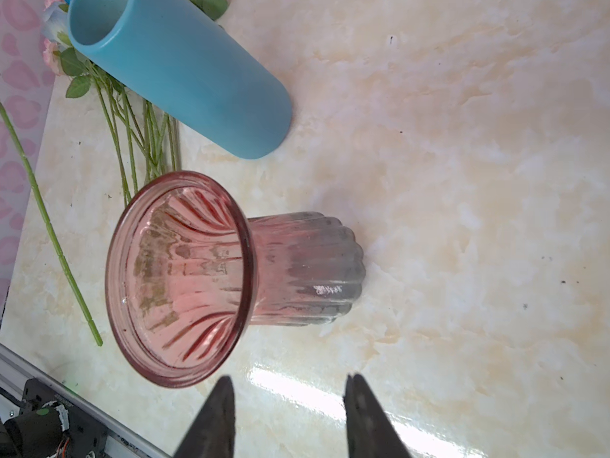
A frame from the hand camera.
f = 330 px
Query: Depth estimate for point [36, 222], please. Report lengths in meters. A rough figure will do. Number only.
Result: 0.58
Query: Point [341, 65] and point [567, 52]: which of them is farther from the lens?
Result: point [341, 65]
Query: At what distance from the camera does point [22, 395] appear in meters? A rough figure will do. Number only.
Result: 0.55
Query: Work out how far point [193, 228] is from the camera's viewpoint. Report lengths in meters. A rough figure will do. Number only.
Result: 0.20
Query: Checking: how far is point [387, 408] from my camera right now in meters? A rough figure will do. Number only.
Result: 0.32
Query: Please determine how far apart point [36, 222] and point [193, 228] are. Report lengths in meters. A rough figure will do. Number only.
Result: 0.58
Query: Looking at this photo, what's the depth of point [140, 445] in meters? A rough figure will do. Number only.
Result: 0.44
